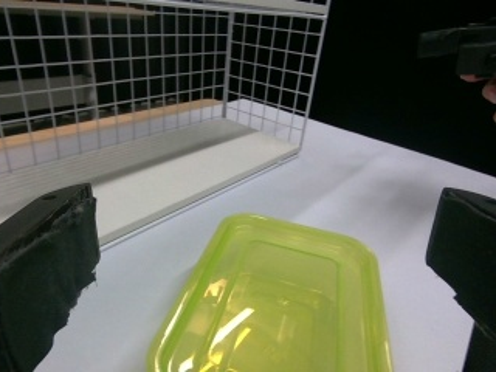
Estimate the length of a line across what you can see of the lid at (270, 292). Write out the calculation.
True span ≈ 14.9 cm
Opposite edges: (182, 292), (382, 292)
Apparent span = 382 − 182 = 200 px
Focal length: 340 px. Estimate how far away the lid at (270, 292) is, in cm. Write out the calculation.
Depth = focal length × true span ÷ apparent span = 340 × 14.9 ÷ 200 = 25.3 cm
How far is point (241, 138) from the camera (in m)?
0.502
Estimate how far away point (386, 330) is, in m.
0.226
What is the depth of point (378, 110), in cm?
74.4
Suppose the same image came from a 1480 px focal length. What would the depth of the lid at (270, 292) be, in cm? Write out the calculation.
Depth = focal length × true span ÷ apparent span = 1480 × 14.9 ÷ 200 = 110.3 cm
